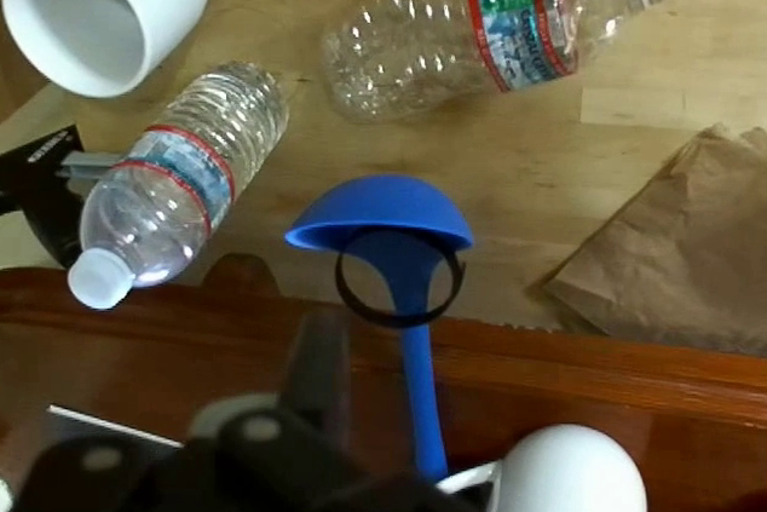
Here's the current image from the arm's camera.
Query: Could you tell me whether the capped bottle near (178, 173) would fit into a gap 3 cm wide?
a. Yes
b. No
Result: b.
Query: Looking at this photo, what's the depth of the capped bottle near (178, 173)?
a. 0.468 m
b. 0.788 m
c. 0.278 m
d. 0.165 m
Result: a.
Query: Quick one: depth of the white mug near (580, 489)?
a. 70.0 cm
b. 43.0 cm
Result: b.
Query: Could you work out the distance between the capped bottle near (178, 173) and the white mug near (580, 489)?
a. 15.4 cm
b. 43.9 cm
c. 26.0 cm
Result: c.
